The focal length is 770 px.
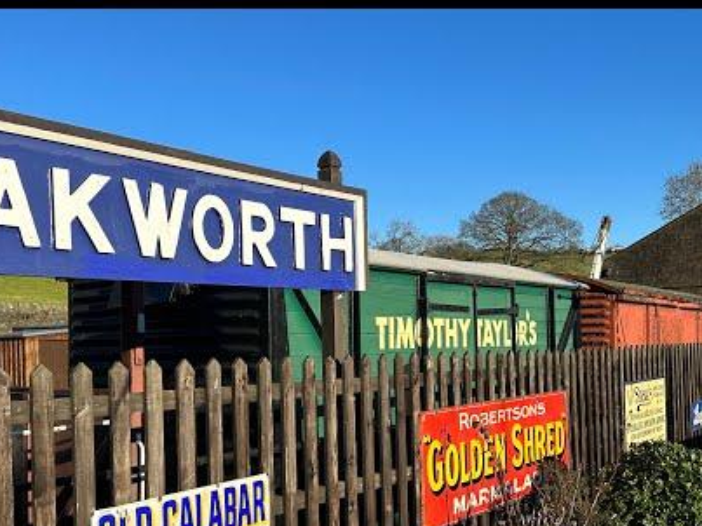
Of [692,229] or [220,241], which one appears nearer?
[220,241]

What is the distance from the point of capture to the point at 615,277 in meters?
42.2

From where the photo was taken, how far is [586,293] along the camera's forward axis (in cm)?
1335

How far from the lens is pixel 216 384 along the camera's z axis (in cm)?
392

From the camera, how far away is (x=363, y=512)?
15.8ft

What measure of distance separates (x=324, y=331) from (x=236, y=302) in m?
2.27

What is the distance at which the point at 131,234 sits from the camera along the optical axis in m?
3.87

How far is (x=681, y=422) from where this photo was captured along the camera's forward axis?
10119 millimetres

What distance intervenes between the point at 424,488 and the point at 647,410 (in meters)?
4.49

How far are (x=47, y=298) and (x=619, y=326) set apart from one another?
31.3 m

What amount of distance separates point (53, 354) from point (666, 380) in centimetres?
1178

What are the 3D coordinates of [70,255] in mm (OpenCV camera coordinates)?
(-1308, -37, 3564)

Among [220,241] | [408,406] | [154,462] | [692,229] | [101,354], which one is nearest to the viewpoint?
[154,462]

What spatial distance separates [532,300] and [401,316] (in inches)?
149

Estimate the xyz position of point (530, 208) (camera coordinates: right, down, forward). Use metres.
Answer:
(12.31, -3.72, 53.88)

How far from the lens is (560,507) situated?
17.5ft

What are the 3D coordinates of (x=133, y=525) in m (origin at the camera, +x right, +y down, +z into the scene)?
(-0.98, 1.18, 3.38)

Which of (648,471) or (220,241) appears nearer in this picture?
(220,241)

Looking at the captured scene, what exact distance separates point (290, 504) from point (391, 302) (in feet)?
14.3

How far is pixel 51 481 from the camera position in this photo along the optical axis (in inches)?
122

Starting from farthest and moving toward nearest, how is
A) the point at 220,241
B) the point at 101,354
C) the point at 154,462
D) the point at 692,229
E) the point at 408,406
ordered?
the point at 692,229 → the point at 101,354 → the point at 408,406 → the point at 220,241 → the point at 154,462

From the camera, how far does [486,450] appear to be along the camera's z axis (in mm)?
5707

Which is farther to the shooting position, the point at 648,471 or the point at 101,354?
the point at 101,354
